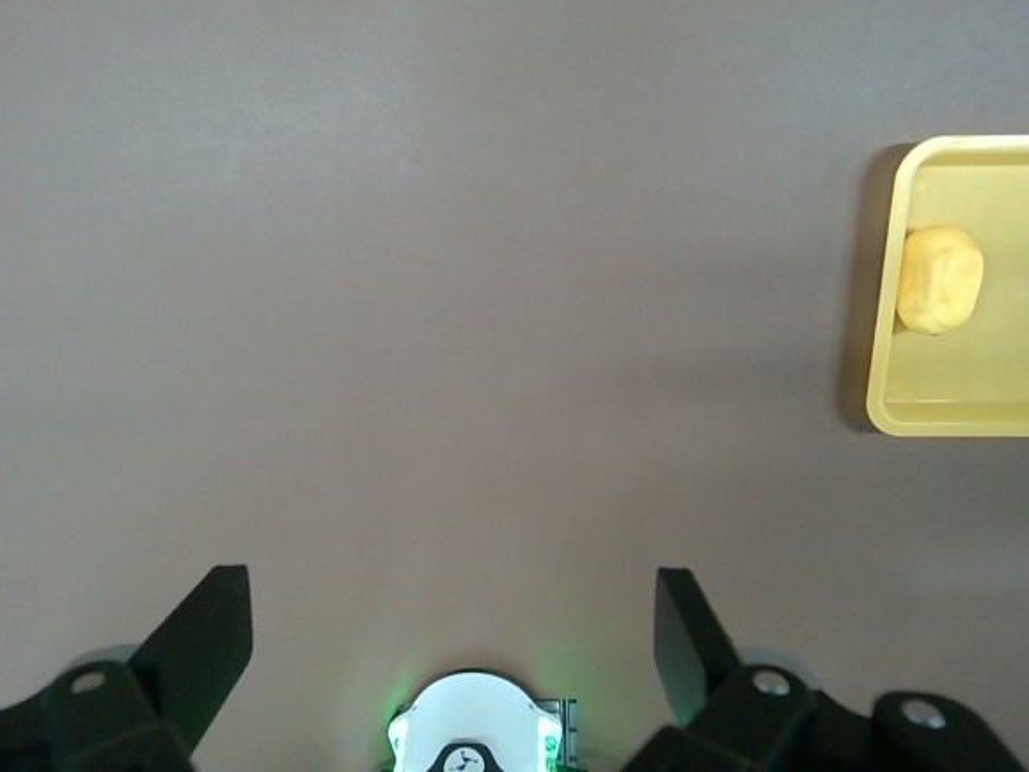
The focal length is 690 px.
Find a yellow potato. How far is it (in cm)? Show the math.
Pixel: (942, 261)
Opposite edges: (934, 332), (947, 228)
Size in the image = √((947 − 934)² + (332 − 228)²) = 105 px
Real size ≈ 8.7 cm
Depth = focal length × real size ÷ size in the image = 690 × 8.7 ÷ 105 = 57.2 cm
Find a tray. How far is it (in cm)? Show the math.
Pixel: (981, 377)
Opposite edges: (963, 137), (963, 433)
Size in the image = 433 − 137 = 296 px
Real size ≈ 25.8 cm
Depth = focal length × real size ÷ size in the image = 690 × 25.8 ÷ 296 = 60.1 cm
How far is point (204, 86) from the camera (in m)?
0.59
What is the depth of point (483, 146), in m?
0.60
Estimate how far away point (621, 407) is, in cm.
64.4
